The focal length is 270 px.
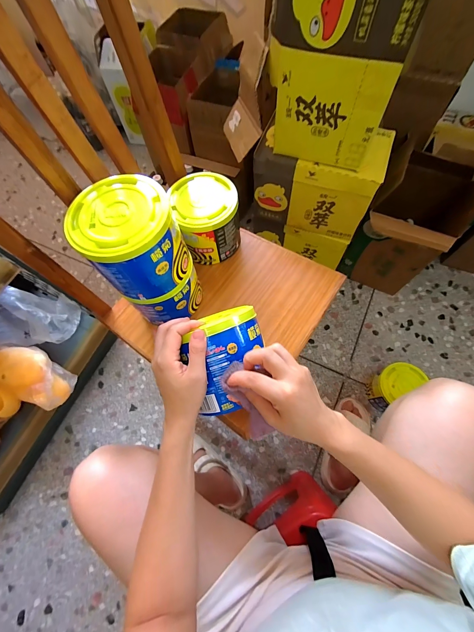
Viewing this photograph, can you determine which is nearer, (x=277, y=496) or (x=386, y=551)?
(x=386, y=551)

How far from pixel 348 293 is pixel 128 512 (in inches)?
35.69

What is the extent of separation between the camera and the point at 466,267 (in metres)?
1.030

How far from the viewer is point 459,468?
399mm

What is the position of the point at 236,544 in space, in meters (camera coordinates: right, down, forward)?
(-0.001, 0.399, 0.469)

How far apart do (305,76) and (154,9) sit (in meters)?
1.063

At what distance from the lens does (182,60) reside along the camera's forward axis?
90.6 cm

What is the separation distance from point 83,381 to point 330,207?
941 mm

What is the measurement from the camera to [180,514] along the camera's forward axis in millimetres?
314

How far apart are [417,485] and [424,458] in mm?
150

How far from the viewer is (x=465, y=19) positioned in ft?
2.011

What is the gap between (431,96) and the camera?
0.754 metres

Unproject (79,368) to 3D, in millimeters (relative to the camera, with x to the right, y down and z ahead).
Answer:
(-467, 156, 797)

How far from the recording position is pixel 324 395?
86.6 cm

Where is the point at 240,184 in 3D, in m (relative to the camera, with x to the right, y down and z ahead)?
(0.012, -0.489, 0.998)

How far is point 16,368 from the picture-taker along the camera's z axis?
698mm

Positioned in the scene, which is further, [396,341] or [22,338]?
[396,341]

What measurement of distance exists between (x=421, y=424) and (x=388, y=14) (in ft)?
2.074

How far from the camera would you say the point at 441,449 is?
414 millimetres

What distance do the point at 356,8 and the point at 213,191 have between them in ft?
1.109

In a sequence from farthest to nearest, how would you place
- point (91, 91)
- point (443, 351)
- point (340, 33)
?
point (443, 351)
point (340, 33)
point (91, 91)

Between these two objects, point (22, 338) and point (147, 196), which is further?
point (22, 338)

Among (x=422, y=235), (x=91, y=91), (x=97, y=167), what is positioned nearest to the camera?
(x=91, y=91)
